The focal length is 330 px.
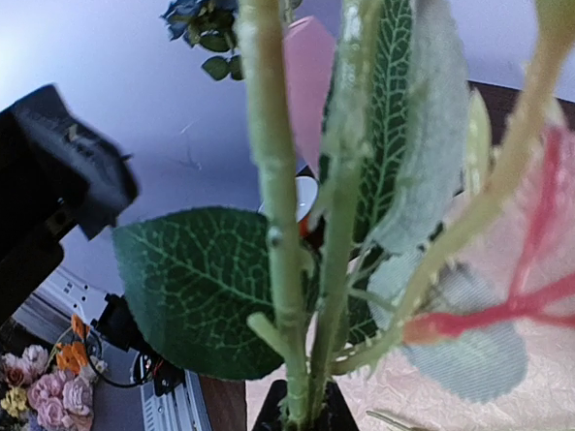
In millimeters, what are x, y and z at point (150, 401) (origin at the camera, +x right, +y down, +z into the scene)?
(-237, 316, 469)

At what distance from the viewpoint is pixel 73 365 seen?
560mm

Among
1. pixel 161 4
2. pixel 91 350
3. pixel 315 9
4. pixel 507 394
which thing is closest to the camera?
pixel 507 394

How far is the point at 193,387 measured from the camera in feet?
1.440

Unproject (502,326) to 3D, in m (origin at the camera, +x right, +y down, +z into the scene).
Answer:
(0.193, 0.101, 0.241)

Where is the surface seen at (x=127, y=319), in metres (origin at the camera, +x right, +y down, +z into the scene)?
(-0.250, 0.160, 0.455)

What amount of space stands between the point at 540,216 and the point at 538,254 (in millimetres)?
47

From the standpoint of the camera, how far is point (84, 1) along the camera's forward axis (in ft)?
1.418

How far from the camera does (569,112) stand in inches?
13.31

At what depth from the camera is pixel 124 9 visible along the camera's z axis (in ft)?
1.543

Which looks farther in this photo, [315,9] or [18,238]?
[315,9]

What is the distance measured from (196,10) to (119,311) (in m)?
0.447

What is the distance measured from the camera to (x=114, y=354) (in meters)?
0.635

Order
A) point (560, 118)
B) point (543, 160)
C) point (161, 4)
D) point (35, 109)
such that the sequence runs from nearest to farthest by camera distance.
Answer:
point (35, 109), point (543, 160), point (560, 118), point (161, 4)

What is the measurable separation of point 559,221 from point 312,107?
278mm

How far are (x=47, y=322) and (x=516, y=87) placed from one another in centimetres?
112.6

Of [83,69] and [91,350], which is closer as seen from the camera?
[83,69]

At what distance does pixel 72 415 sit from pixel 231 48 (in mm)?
729

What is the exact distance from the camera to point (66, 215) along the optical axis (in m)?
0.127

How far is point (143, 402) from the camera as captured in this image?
1.569ft

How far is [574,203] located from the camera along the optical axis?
25.0 centimetres

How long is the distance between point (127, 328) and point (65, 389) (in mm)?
272

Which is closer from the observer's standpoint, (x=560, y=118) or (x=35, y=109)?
(x=35, y=109)
